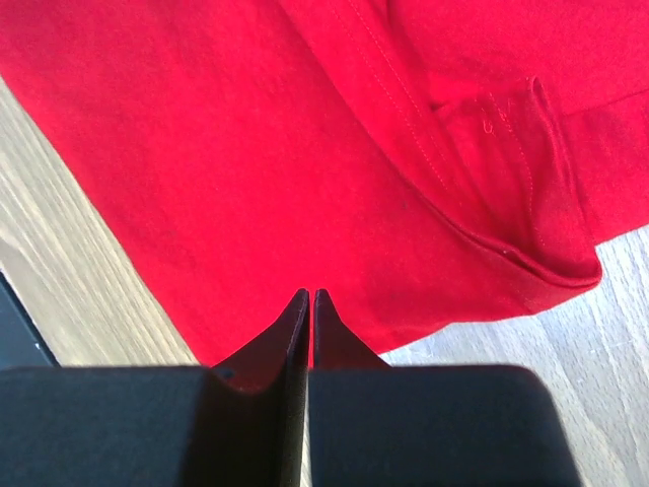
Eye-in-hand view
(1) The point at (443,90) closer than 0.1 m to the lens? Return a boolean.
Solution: False
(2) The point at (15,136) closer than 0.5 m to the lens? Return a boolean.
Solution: True
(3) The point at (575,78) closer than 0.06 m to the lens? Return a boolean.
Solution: False
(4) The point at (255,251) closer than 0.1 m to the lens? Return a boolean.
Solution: False
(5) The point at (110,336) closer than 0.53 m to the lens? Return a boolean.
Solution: True
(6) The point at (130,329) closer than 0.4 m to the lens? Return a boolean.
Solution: True
